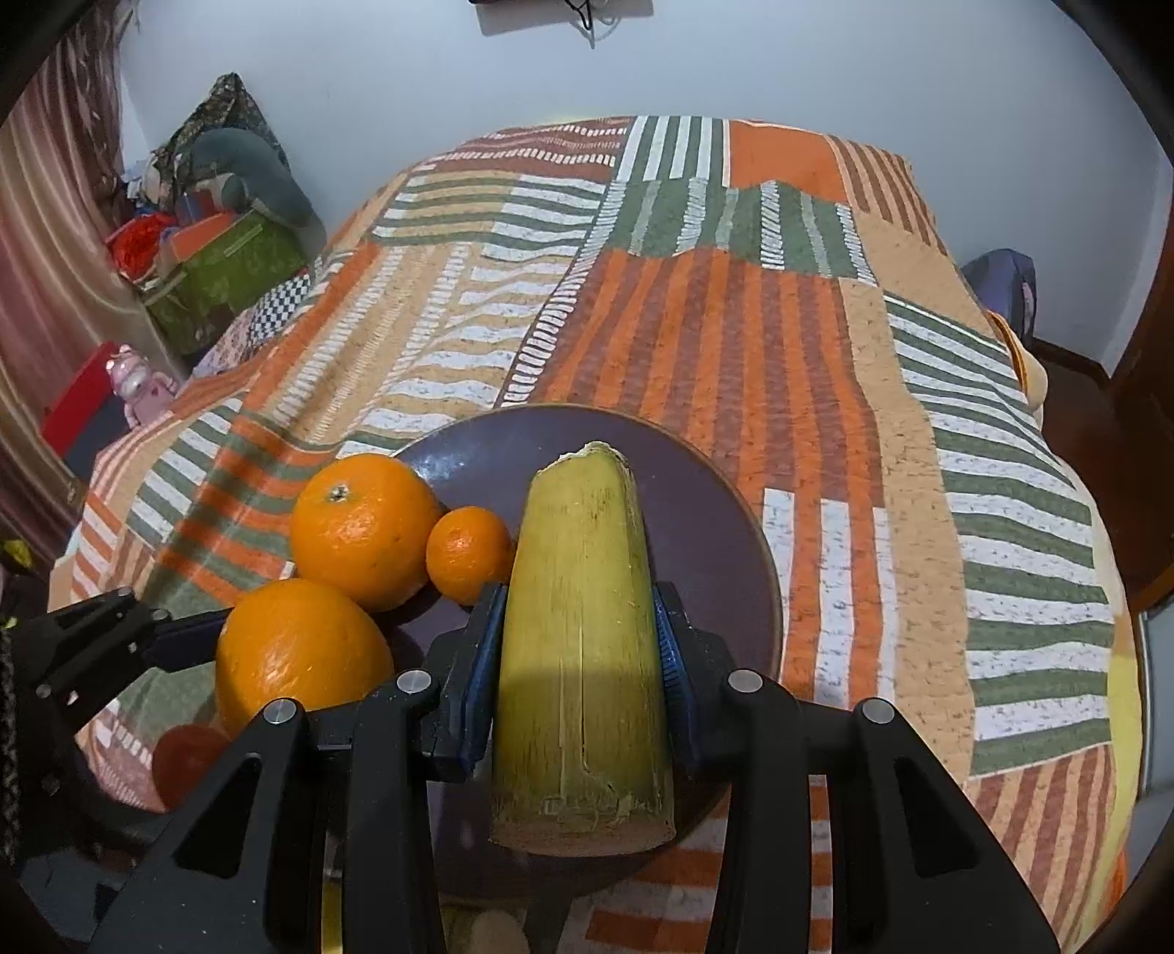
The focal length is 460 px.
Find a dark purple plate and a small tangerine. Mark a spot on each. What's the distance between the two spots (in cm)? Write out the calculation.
Dark purple plate: pixel (698, 507), depth ~ 15.4 cm
Small tangerine: pixel (468, 555), depth ~ 14.4 cm
Gap across the image ~ 7.9 cm
Depth gap = 15.4 - 14.4 = 1.0 cm
Straight-line distance = sqrt(gap across the image**2 + depth gap**2) = sqrt(7.9**2 + 1.0**2) = 8.0 cm
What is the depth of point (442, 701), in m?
0.07
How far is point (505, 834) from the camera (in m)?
0.07
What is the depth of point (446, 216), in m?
0.33
